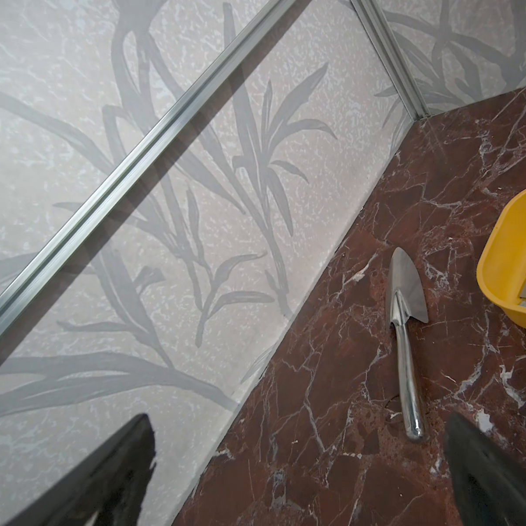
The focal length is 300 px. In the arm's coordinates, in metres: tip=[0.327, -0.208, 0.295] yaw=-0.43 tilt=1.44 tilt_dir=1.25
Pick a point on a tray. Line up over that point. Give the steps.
Tray: at (517, 218)
Where the gripper would land: below the image
Offset right in the image ≈ 0.156 m
Offset up in the image ≈ 0.266 m
Image right, in the arm's axes = (cos(yaw), sin(yaw)) = (cos(-0.43), sin(-0.43)) = (0.909, -0.417)
Image up, in the arm's axes = (-sin(yaw), cos(yaw)) = (0.417, 0.909)
Move = offset right × image right + offset up × image up = 0.156 × (0.909, -0.417) + 0.266 × (0.417, 0.909) = (0.253, 0.177) m
New position = tip + move = (0.327, -0.208) + (0.253, 0.177) = (0.580, -0.031) m
Length of the move = √(0.253² + 0.177²) = 0.309 m
Lined up before moving (within 0.02 m)? 0.309 ≥ 0.02, so no
